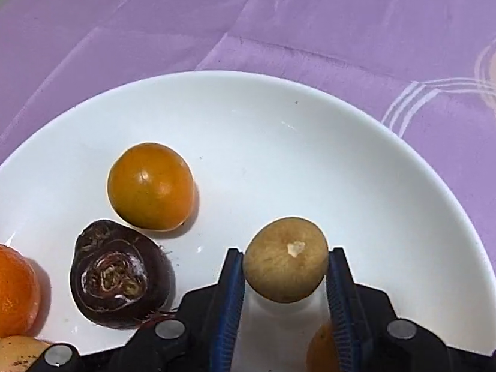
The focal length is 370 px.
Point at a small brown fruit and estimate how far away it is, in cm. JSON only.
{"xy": [286, 259], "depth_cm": 11.0}
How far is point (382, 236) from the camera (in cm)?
14.7
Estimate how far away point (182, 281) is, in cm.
15.2
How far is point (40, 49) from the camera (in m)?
0.284
